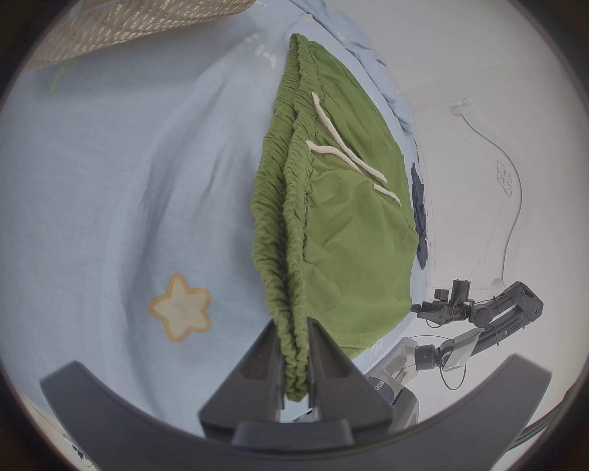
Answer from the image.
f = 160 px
Input: Depth to the point at [231, 326], please.
Output: 8.9 centimeters
Input: How far off is the point at [349, 178] from whoever took this picture?
Output: 14.2 centimeters
Input: Depth estimate for the point at [333, 209], please.
Output: 13.4 centimeters
Input: is the camera less than 5 centimeters away from the point at [281, 204]
Output: no
Input: Please give distance of the point at [349, 178] from the point at [328, 182].
Output: 2.8 centimeters
Input: Which sits in front relative to the camera, the point at [259, 347] or the point at [352, 245]?
Output: the point at [259, 347]
